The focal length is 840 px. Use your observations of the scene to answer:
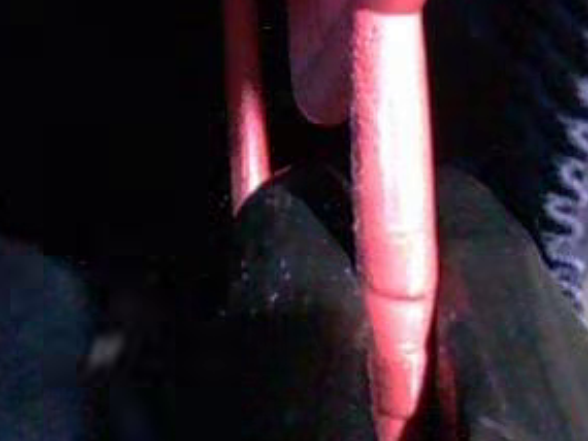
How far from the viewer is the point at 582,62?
8.1cm

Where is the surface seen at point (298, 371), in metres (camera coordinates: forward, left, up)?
(0.062, 0.000, -0.011)

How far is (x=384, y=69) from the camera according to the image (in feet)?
0.221

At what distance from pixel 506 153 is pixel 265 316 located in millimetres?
40

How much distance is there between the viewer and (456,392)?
64 millimetres

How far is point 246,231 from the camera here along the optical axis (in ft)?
0.253

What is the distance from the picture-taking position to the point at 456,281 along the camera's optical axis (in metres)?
0.070

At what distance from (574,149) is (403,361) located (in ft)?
0.100

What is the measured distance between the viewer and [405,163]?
68 millimetres

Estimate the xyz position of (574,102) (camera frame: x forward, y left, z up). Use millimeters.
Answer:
(83, -28, 12)

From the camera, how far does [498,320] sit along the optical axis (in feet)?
0.215

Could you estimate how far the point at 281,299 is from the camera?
0.220ft

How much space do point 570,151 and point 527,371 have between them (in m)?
0.030

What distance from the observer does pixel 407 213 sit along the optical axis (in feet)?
0.225

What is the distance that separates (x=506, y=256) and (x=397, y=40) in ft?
0.067

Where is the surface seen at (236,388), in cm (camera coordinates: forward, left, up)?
(6.2, 0.4, -1.2)
